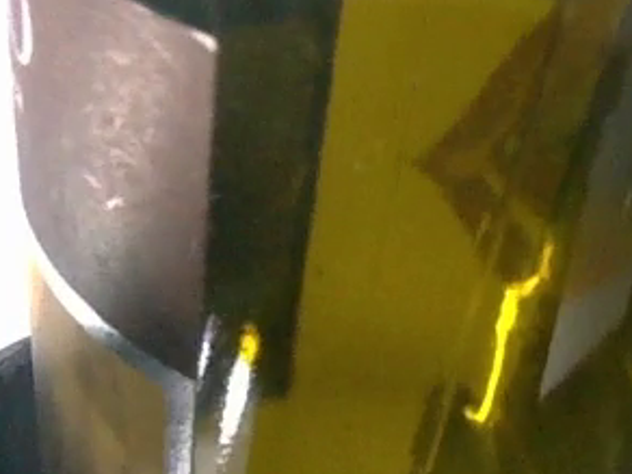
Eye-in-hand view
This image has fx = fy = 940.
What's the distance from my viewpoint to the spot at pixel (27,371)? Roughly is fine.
5 inches

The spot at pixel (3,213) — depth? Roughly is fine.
22 inches

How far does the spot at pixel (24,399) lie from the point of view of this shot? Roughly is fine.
5 inches

